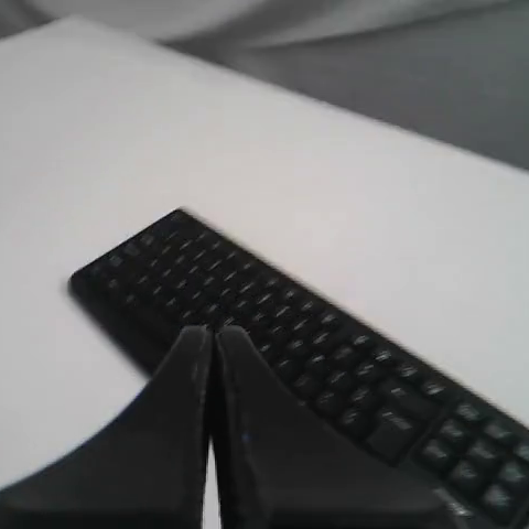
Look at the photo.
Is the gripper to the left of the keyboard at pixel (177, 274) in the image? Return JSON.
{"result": false}
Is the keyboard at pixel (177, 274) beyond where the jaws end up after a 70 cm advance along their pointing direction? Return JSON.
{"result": false}
